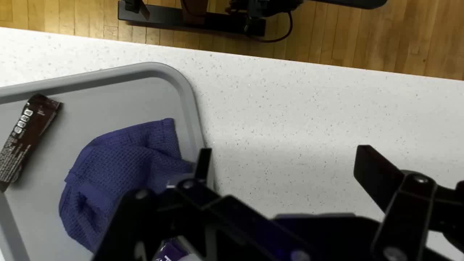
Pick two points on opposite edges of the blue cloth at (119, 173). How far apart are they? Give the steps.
True size ≈ 20.3 cm
Endpoints: (62, 222), (174, 128)
Apparent size = √((174 − 62)² + (222 − 128)²) = 146 px
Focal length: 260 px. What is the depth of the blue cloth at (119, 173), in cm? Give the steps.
Depth = focal length × true size / apparent size = 260 × 20.3 / 146 = 36.2 cm
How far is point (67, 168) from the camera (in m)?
0.377
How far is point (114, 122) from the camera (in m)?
0.376
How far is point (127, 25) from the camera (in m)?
1.179
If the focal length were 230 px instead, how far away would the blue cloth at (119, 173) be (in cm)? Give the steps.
Depth = focal length × true size / apparent size = 230 × 20.3 / 146 = 32.0 cm
